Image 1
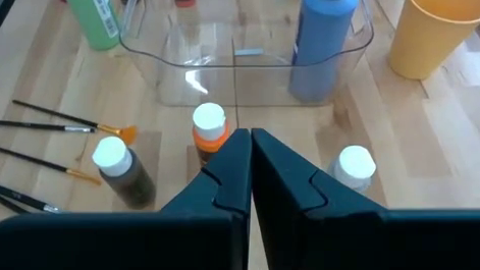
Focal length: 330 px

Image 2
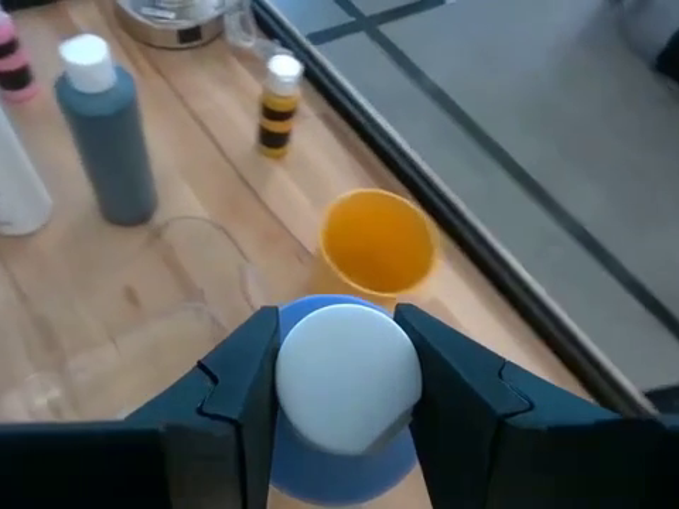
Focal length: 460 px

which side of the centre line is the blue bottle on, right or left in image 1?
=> right
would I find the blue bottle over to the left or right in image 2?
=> left
